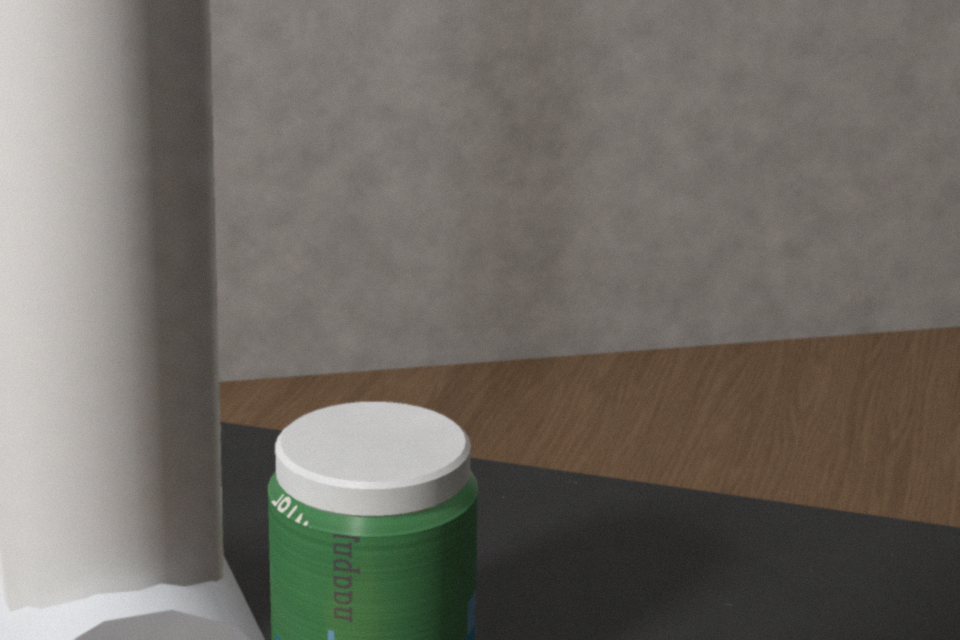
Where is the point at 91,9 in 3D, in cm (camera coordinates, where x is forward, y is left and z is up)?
(45.6, 8.7, 7.0)

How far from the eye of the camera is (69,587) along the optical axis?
0.51 m

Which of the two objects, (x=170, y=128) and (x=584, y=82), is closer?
(x=170, y=128)

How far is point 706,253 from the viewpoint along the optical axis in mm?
3452

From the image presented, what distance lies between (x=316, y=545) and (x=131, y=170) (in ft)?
1.02

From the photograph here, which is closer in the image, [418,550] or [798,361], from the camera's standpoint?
[418,550]

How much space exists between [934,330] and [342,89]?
1.17 metres

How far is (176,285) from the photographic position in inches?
19.31

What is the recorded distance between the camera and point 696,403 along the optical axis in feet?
10.80

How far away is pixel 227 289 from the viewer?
327.9cm

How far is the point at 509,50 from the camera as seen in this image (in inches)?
127.40

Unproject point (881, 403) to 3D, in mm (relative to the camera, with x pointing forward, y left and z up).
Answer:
(3306, -656, -136)

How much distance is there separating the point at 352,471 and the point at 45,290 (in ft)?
0.94

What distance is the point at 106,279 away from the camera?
480 mm

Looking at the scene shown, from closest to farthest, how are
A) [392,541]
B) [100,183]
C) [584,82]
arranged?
1. [100,183]
2. [392,541]
3. [584,82]

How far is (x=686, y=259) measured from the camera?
344.8cm

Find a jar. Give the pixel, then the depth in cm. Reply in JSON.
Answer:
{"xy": [373, 526], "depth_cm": 75.3}

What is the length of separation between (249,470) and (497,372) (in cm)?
239.1
